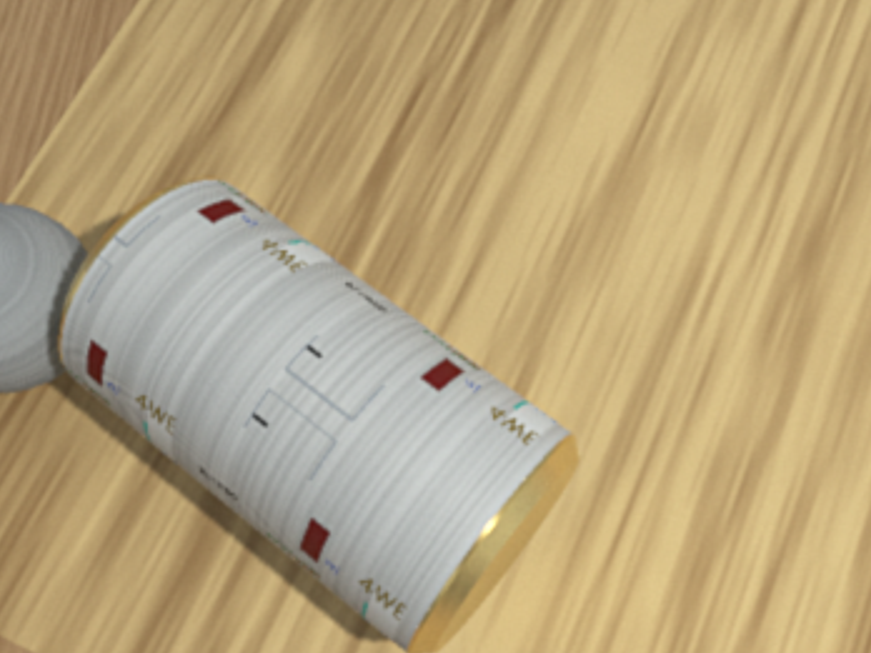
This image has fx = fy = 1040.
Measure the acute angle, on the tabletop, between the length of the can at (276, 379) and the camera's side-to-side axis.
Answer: About 39 deg
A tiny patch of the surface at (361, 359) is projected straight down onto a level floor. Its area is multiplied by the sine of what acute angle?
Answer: About 72 deg
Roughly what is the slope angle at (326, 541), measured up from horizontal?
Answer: About 53 deg
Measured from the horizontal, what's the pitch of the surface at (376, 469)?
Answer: About 13 deg
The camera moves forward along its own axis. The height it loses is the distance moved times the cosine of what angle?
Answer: About 22 deg
